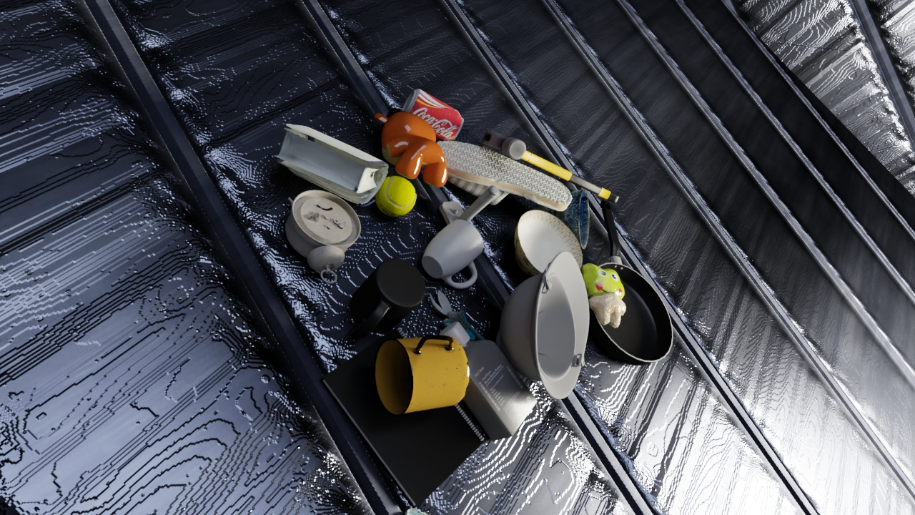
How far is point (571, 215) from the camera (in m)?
1.232
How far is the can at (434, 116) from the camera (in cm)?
121.0
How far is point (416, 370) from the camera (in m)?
0.822
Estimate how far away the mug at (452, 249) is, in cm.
106.3
